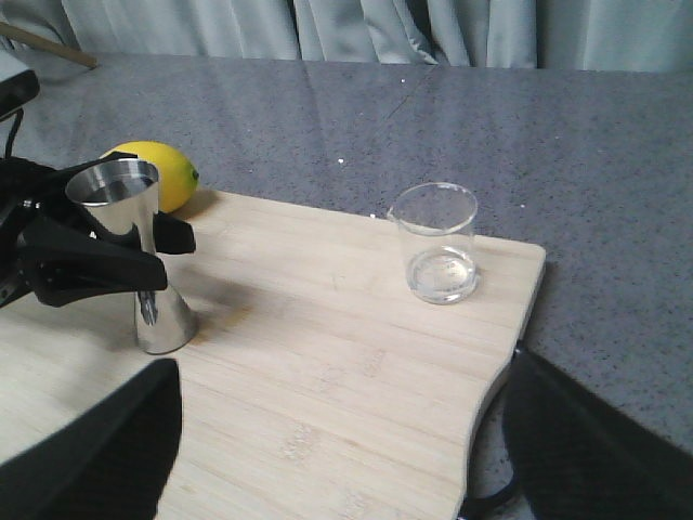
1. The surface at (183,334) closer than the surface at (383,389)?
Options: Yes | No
No
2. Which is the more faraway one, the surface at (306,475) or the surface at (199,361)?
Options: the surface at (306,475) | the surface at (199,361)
the surface at (199,361)
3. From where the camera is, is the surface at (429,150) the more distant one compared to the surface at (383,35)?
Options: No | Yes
No
